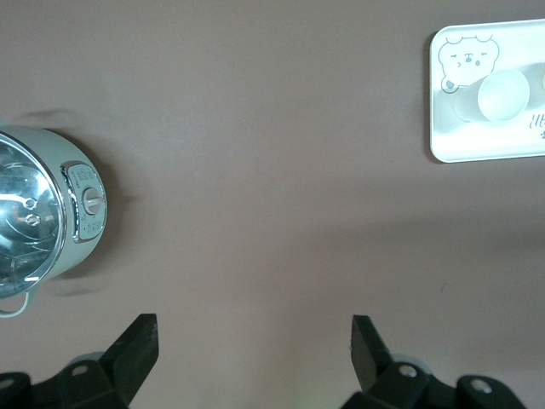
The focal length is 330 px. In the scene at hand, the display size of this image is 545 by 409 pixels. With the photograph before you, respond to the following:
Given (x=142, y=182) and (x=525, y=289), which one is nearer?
(x=142, y=182)

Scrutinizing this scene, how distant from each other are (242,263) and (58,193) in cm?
30.5

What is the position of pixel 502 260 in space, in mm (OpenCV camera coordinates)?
(423, 97, 608)

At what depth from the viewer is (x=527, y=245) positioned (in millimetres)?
605

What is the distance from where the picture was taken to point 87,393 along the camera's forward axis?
0.091 metres

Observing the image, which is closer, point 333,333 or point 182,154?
point 182,154

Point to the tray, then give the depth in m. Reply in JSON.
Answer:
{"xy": [477, 147], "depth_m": 0.571}

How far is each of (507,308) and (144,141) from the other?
28.95 inches

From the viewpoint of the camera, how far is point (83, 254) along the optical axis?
1.702 feet

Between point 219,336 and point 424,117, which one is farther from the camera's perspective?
point 219,336

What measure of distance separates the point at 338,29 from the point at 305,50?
0.210 ft

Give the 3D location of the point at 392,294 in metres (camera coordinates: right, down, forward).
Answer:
(0.218, 0.160, 0.613)

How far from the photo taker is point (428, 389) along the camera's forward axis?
0.322ft

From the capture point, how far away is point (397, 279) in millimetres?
609

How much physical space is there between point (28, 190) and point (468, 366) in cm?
84.5

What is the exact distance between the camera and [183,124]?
55.8 cm

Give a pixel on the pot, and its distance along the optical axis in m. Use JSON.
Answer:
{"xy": [43, 214], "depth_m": 0.515}

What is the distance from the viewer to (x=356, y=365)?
0.140m

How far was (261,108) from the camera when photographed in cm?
55.7
